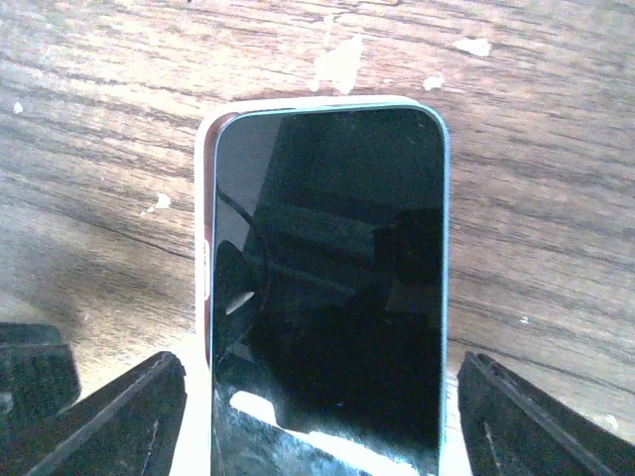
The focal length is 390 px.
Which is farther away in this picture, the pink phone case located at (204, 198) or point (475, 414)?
the pink phone case located at (204, 198)

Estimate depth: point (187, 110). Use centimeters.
about 13.6cm

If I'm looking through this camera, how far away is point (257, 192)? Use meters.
about 0.117m

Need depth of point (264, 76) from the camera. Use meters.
about 0.132m

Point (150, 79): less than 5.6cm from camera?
no

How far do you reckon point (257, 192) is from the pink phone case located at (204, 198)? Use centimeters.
about 2.6cm

